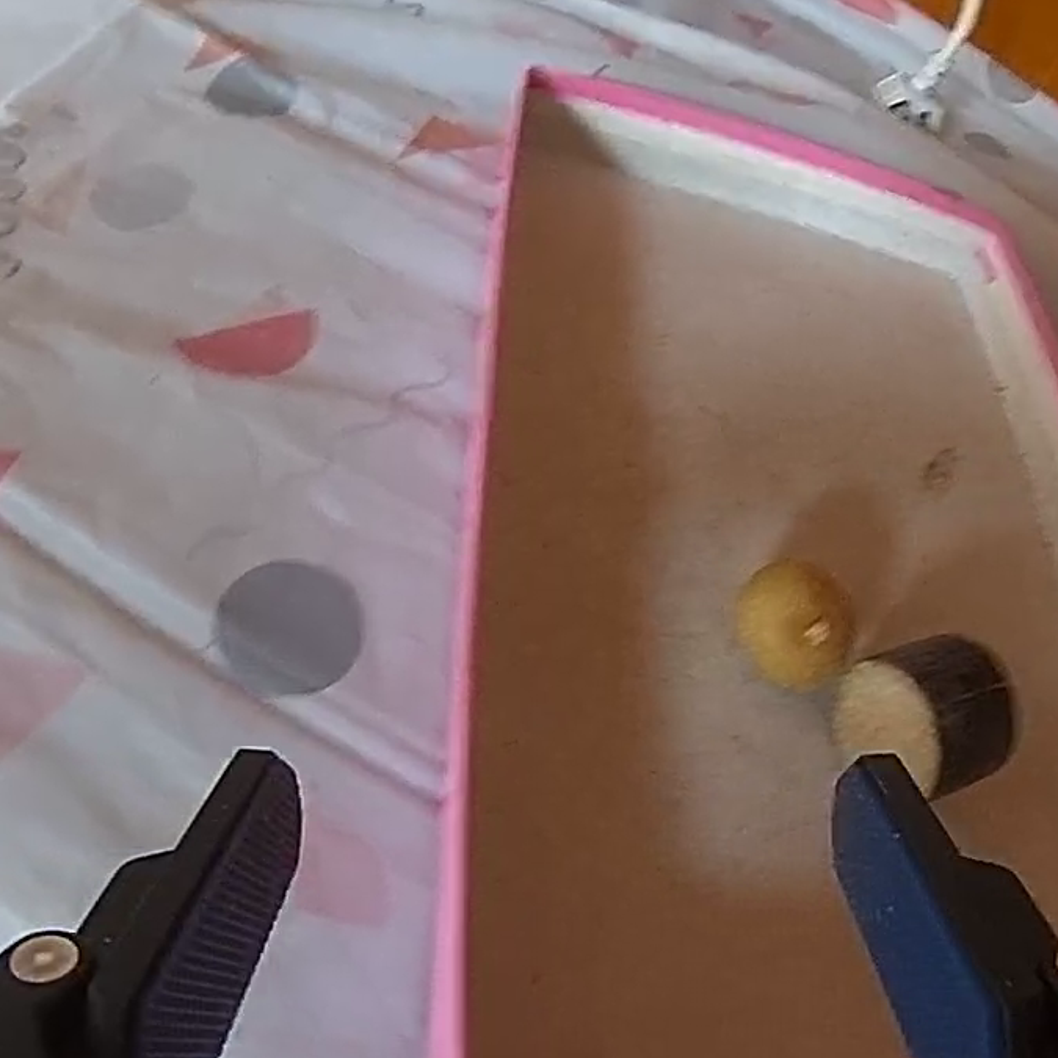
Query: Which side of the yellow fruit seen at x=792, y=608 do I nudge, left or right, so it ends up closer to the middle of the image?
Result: right
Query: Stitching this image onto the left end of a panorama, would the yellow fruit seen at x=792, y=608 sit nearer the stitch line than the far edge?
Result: yes
